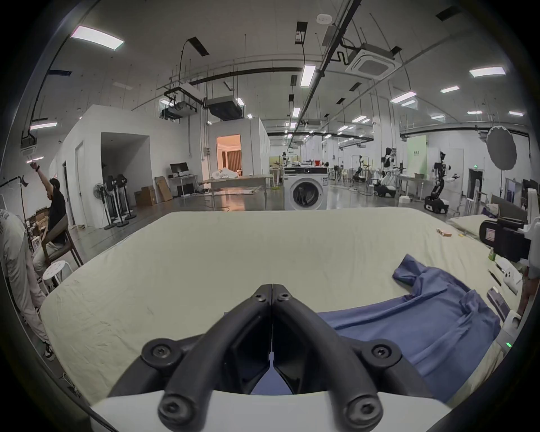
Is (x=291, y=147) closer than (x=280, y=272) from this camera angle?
No

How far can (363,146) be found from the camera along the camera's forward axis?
6968 millimetres

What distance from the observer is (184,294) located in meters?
0.340

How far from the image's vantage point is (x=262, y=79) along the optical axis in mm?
5600

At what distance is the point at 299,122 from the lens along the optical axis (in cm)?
718.4

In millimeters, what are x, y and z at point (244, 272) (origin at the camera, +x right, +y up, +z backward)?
(-76, -164, -440)

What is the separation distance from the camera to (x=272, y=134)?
7.674 m

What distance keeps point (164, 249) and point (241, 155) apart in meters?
6.726

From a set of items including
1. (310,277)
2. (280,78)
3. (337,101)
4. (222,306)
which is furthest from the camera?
(337,101)

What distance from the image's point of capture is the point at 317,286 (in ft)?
1.227

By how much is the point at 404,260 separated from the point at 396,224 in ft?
1.509

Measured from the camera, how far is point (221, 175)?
2175 millimetres

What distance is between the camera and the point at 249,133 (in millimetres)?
6282

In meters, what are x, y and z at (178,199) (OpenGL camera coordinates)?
(-3.186, 0.582, -4.927)

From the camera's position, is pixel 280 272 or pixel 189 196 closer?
pixel 280 272

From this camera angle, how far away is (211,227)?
2.609ft

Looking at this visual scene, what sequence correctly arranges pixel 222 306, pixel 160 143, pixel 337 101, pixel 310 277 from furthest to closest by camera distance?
pixel 337 101 → pixel 160 143 → pixel 310 277 → pixel 222 306

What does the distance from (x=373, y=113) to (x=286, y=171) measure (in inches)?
272.37

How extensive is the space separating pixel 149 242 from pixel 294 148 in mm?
8032

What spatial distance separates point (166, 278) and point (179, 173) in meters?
6.006

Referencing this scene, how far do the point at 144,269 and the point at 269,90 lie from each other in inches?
378.41

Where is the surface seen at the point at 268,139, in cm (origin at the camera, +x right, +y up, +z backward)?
(-11.7, 402.3, -768.7)

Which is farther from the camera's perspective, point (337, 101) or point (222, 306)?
point (337, 101)
